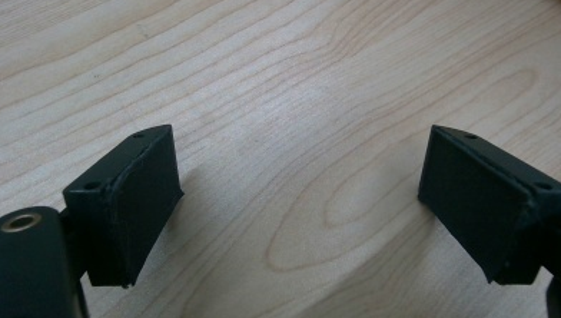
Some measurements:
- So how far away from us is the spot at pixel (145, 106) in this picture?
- The picture puts the spot at pixel (145, 106) at a depth of 11.6 cm.
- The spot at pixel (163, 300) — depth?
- The spot at pixel (163, 300) sits 9.1 cm from the camera.
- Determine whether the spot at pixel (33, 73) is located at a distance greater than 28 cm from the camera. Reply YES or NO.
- NO
